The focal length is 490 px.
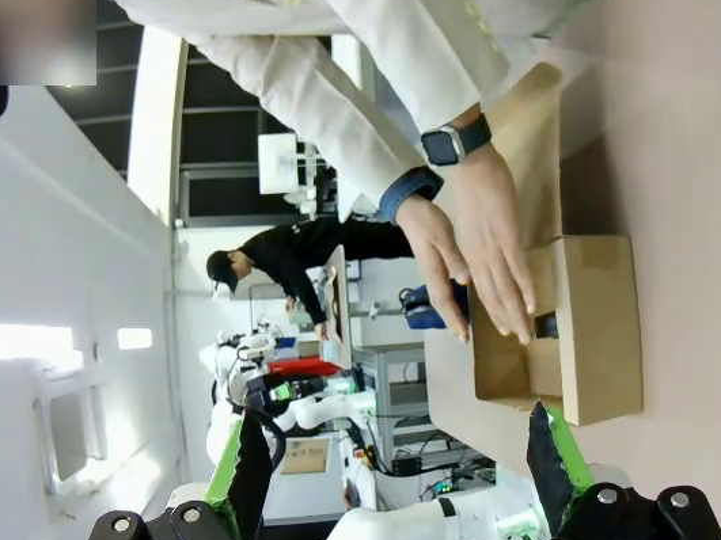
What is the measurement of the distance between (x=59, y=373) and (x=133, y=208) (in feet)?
7.194

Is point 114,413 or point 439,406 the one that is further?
point 114,413

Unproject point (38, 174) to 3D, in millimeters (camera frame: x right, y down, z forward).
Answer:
(-1904, -566, 2454)

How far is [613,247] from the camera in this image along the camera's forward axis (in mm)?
444

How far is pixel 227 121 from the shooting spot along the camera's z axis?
6.059 meters

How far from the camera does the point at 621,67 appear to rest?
435 mm

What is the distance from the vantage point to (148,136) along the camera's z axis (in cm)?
578.9

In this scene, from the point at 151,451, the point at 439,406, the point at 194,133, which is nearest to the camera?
the point at 439,406

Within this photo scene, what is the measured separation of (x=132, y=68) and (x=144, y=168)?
1.560m

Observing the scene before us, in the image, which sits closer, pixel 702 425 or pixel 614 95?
pixel 702 425

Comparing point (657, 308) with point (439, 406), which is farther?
point (439, 406)

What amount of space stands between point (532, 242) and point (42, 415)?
2.758 meters

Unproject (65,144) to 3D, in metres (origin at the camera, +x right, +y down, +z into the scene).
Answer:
(-1.963, -0.832, 2.812)

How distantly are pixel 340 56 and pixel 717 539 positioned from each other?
231.0 cm

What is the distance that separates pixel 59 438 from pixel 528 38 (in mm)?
2986

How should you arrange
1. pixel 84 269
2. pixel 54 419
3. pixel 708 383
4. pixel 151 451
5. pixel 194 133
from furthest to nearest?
pixel 194 133
pixel 151 451
pixel 84 269
pixel 54 419
pixel 708 383

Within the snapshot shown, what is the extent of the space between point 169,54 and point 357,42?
532.3 centimetres

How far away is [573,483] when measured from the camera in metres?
0.099

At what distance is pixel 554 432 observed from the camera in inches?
4.57

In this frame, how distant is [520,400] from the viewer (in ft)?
1.952

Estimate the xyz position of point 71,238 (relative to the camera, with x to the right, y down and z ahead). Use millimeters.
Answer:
(-1957, -220, 2949)

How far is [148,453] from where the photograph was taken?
4.065 meters

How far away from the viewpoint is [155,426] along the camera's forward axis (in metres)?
4.451
